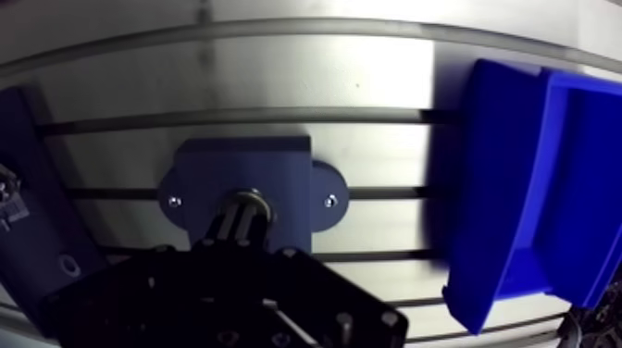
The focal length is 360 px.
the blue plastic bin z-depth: 0.22 m
